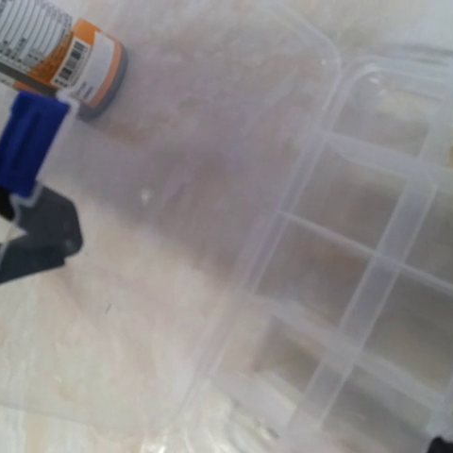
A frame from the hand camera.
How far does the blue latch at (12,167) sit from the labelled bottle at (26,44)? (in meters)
0.136 m.
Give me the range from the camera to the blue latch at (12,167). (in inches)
4.5 in.
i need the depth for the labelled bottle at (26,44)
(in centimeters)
21.9 cm.
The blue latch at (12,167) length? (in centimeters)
2.4 cm.
